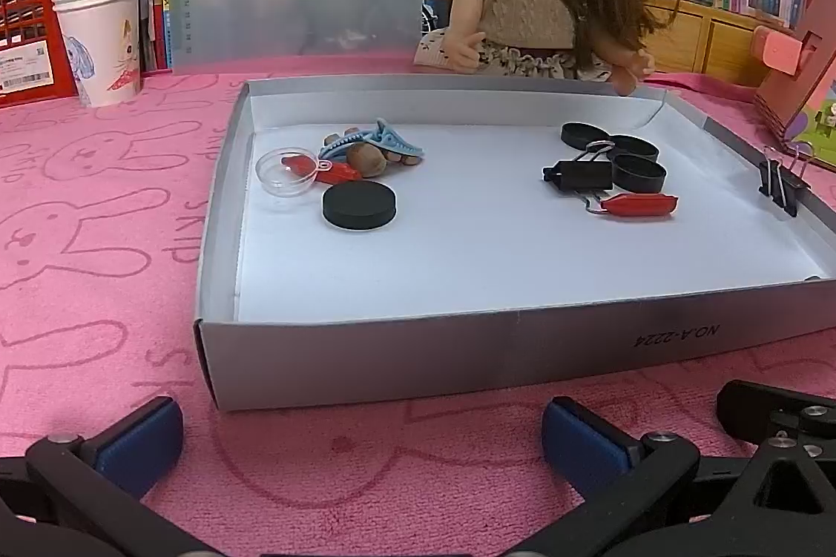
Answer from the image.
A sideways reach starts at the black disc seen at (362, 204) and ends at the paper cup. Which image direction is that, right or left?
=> Left.
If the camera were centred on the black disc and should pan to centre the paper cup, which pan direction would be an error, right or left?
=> Right.
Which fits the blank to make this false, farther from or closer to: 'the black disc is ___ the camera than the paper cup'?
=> Farther from.
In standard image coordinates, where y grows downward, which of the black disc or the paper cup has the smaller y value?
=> The paper cup.
